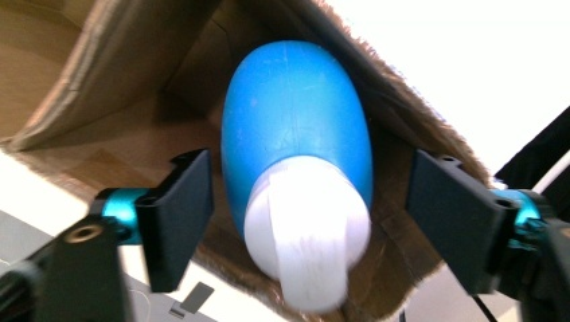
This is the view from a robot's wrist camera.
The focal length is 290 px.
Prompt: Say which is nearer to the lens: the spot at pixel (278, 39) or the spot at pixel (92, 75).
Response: the spot at pixel (92, 75)

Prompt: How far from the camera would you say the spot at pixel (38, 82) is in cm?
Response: 13.4cm

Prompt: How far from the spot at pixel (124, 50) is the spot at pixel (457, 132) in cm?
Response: 12.5cm

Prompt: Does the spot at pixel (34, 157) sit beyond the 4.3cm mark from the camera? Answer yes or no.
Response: yes

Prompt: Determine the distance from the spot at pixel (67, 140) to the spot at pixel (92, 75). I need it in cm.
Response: 3.0cm

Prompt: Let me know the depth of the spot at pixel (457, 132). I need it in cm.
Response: 10.0cm

